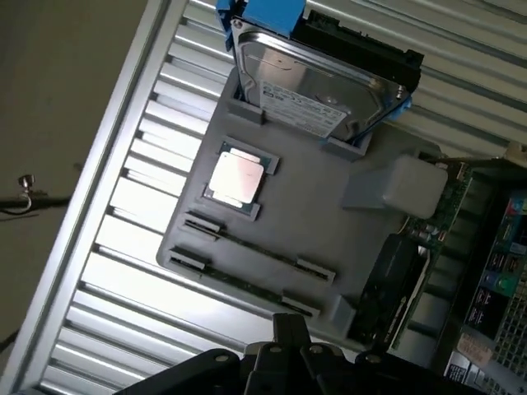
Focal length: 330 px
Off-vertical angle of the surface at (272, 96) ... 1°
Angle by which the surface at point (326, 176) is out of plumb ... 90°
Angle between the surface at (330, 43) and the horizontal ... 0°
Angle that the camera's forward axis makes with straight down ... 1°
